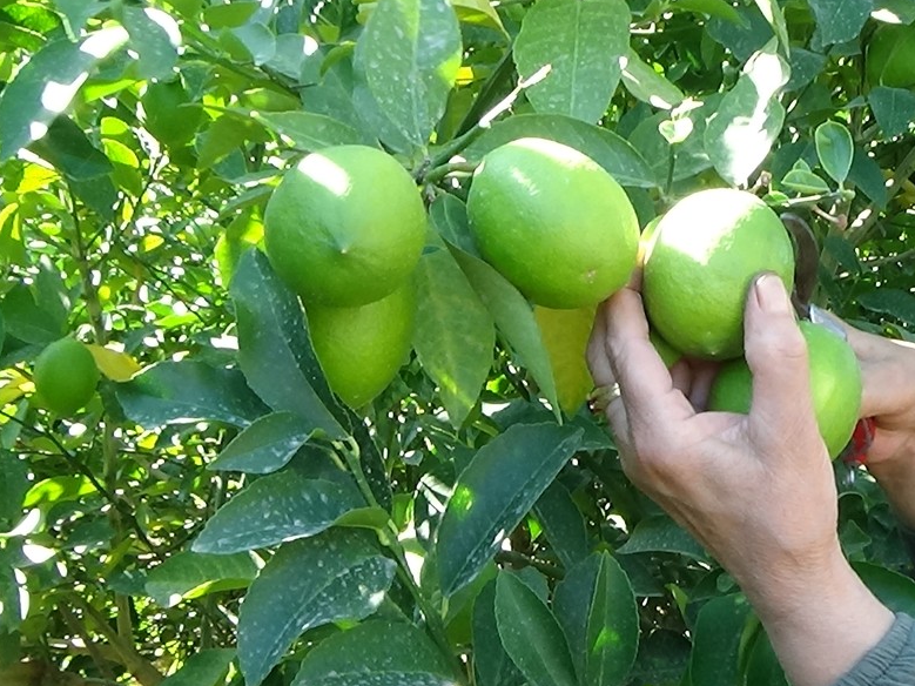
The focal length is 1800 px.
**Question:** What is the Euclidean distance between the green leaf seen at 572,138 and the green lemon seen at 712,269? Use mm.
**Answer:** 72 mm

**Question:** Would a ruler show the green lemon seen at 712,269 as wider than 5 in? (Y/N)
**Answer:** N

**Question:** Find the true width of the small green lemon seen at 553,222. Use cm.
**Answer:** 6.8 cm

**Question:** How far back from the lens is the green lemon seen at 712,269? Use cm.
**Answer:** 67.3 cm

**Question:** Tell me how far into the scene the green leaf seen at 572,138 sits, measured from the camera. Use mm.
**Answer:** 676 mm

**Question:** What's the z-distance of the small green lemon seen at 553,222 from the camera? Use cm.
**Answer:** 63.7 cm

